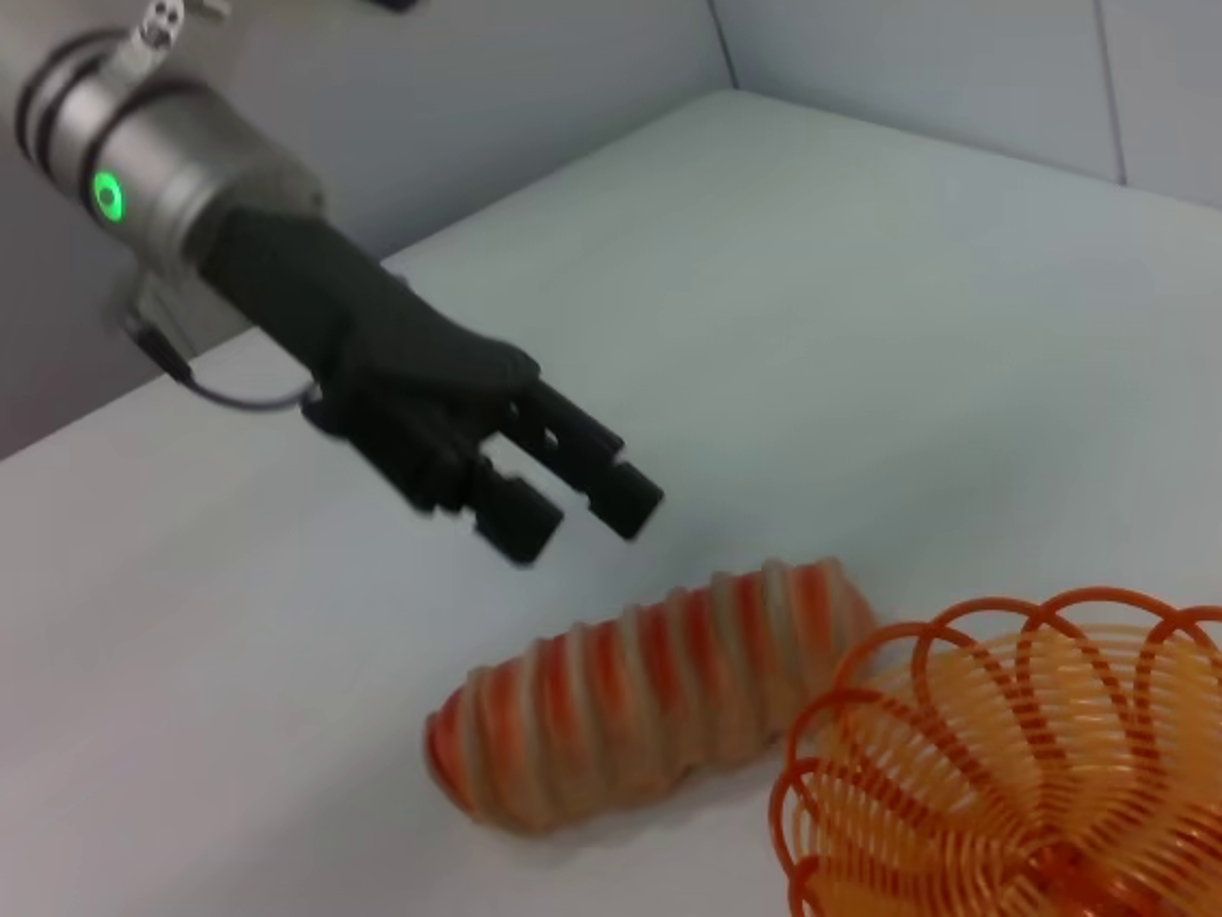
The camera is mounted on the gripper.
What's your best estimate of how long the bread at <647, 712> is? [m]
0.142 m
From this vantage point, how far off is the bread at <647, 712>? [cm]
39.9 cm
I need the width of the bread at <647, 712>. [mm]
54 mm
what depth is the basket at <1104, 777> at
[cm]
34.7 cm
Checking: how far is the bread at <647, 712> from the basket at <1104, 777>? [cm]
13.3 cm
